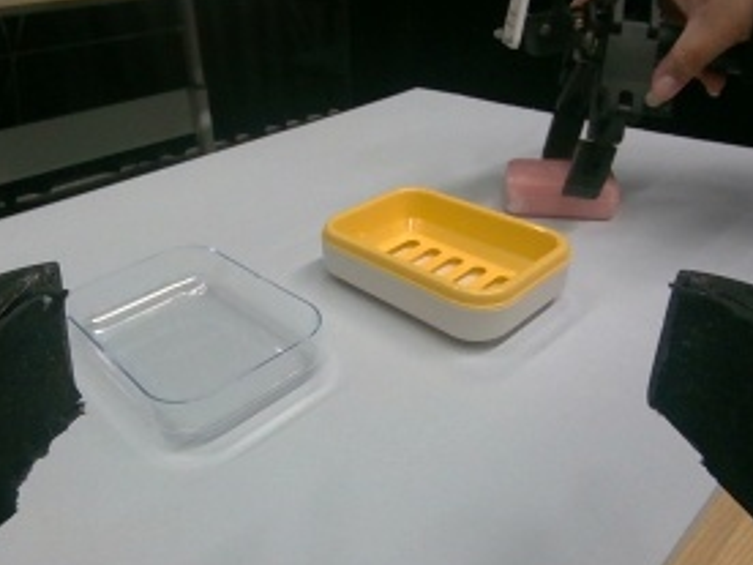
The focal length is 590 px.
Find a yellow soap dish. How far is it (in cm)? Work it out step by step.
Pixel: (440, 255)
Edge pixels: (328, 226), (551, 298)
Size in pixels = sqrt((551 - 328)^2 + (298 - 226)^2) = 234 px
Actual size ≈ 13.6 cm
Depth = focal length * actual size / size in pixels = 590 * 13.6 / 234 = 34.3 cm
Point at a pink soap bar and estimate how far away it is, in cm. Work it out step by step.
Pixel: (536, 176)
Edge pixels: (560, 218), (563, 163)
Size in pixels = sqrt((563 - 560)^2 + (218 - 163)^2) = 55 px
Actual size ≈ 4.2 cm
Depth = focal length * actual size / size in pixels = 590 * 4.2 / 55 = 45.1 cm
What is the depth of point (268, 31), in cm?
211.8
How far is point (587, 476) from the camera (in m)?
0.24
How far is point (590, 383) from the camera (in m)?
0.28
